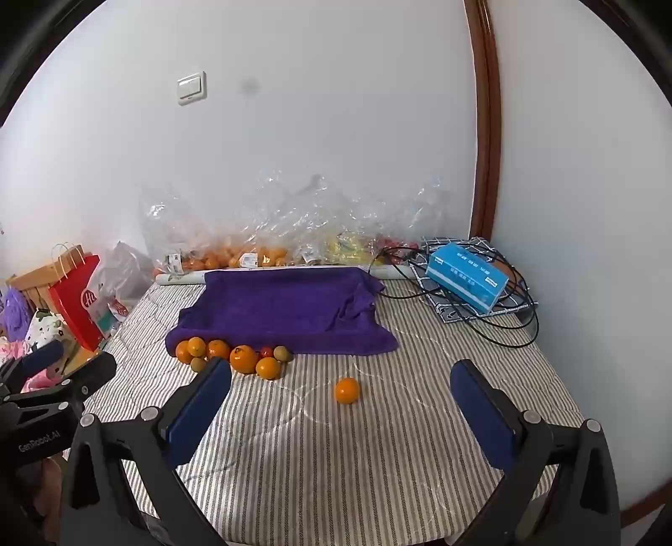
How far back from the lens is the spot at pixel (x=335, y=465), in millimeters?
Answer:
249 mm
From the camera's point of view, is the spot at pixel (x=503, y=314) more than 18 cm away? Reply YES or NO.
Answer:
YES
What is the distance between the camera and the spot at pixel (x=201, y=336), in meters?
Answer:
0.389 m
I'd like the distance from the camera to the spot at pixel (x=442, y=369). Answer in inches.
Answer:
14.2 in
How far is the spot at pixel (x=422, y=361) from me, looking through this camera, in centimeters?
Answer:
37.7 cm
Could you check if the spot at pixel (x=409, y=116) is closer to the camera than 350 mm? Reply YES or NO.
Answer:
NO
